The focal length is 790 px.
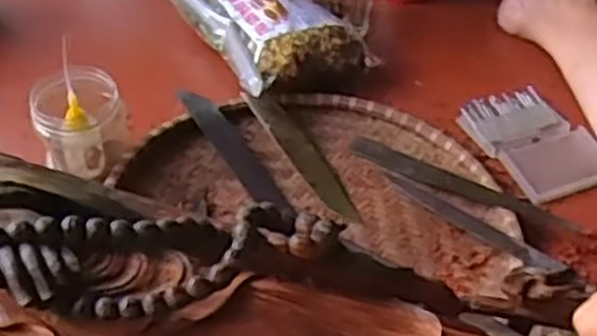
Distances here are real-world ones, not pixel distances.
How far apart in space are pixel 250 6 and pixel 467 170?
27.8 cm

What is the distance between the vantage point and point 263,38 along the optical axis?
770 millimetres

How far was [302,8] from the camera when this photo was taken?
0.80 m

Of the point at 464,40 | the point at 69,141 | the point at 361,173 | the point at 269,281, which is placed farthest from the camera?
the point at 464,40

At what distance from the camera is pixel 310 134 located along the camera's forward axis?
0.76m

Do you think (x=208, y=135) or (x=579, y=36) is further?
(x=579, y=36)

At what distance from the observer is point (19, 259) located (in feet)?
0.96

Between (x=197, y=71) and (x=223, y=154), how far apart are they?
18.5 centimetres

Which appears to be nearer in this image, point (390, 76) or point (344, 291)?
point (344, 291)

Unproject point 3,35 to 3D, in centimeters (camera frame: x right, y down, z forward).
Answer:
(-32.6, -14.7, 87.8)

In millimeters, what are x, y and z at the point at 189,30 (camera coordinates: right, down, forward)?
(-123, -156, 894)

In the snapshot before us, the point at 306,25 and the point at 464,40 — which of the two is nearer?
the point at 306,25

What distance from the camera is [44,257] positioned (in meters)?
0.30

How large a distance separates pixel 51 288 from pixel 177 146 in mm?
443

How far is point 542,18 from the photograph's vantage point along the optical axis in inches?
33.91

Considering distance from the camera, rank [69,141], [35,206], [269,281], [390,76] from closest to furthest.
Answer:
[35,206], [269,281], [69,141], [390,76]

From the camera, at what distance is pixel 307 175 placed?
0.71 meters

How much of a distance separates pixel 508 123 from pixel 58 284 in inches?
22.68

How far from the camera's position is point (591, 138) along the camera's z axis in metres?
0.76

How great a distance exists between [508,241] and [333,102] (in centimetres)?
22.8

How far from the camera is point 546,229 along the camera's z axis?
26.65 inches

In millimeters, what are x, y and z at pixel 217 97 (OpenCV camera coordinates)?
(-88, -77, 863)

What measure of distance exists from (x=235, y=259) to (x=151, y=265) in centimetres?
4.8
